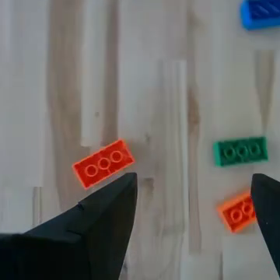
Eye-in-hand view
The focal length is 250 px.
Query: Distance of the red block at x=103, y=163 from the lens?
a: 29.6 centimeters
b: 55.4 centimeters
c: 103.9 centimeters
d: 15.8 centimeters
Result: a: 29.6 centimeters
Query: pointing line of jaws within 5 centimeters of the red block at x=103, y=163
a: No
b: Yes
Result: a: No
